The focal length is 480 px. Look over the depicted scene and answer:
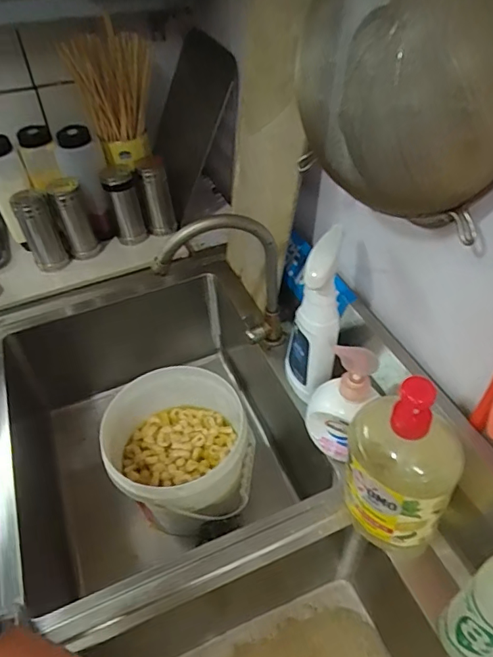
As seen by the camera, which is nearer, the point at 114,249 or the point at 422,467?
the point at 422,467

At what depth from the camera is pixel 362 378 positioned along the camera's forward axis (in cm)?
61.1

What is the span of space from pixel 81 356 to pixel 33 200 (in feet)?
1.457

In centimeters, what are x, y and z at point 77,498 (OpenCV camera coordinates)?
(-41.5, 42.0, 118.8)

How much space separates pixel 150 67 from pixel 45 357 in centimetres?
187.7

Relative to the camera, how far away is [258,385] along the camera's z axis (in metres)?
1.196

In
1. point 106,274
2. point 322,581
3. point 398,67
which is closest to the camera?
point 398,67

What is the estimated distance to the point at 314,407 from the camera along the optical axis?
67.6 cm

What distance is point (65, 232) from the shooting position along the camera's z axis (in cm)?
129.3

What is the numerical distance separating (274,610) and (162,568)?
0.272m

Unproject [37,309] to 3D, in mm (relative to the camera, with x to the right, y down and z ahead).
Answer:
(-508, -47, 1174)

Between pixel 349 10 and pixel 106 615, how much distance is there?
2.550 ft

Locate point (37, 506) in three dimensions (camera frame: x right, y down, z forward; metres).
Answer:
(-0.516, 0.442, 1.194)

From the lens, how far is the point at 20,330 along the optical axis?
111.6 cm

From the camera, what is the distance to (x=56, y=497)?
1191mm

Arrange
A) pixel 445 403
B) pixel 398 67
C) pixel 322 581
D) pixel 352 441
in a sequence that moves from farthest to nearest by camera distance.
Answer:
pixel 322 581
pixel 445 403
pixel 352 441
pixel 398 67

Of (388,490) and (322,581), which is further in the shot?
(322,581)

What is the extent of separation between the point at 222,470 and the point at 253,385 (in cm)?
46.5

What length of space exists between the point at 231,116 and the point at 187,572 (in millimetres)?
1398

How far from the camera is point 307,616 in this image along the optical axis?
2.517 ft

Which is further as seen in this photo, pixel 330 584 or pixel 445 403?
pixel 330 584

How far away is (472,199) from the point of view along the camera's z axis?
457mm

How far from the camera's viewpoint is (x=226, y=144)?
1.836m
